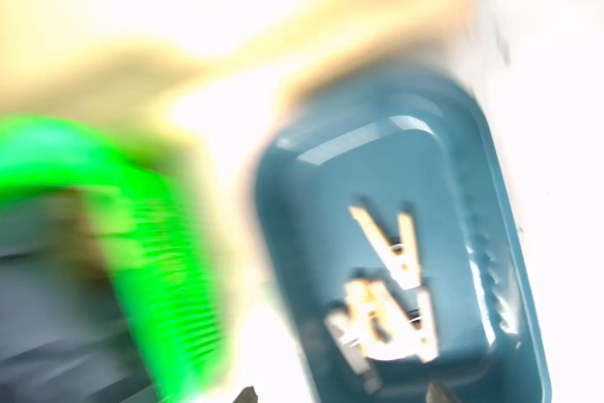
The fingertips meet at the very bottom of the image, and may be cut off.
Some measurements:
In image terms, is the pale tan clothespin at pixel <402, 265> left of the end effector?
no
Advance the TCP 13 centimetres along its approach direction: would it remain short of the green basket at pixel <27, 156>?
yes
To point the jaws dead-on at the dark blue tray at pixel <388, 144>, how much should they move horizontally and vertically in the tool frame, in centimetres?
right by 4.3 centimetres / up by 4.0 centimetres
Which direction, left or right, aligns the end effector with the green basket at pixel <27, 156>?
left
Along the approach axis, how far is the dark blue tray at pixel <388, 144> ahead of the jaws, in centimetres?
around 19.6 centimetres
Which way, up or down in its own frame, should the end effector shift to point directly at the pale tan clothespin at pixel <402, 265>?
down
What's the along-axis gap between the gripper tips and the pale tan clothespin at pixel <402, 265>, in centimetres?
around 15.7 centimetres
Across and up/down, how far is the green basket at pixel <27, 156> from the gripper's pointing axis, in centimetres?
left by 26.2 centimetres / up by 3.3 centimetres
